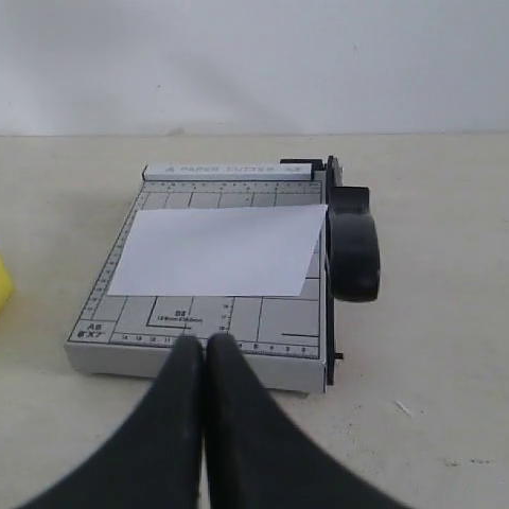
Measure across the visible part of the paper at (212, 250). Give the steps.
True size ≈ 15.5 cm
Opposite edges: (123, 250), (313, 250)
Size in the image = 313 - 123 = 190 px
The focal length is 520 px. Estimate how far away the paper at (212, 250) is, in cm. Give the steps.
Depth = focal length × true size / size in the image = 520 × 15.5 / 190 = 42.4 cm
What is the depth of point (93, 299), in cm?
39.7
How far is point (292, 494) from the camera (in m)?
0.06
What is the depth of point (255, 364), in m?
0.34
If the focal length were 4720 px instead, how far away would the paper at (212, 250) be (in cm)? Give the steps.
Depth = focal length × true size / size in the image = 4720 × 15.5 / 190 = 385.1 cm
